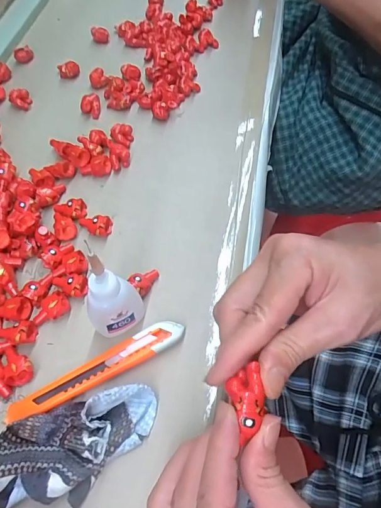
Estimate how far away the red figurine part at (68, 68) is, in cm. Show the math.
Opposite edges: (57, 68), (79, 68)
Actual size ≈ 2.4 cm
Size in pixels = 79 - 57 = 22 px
Focal length ≈ 390 px
Depth = focal length × actual size / size in pixels = 390 × 2.4 / 22 = 42.5 cm
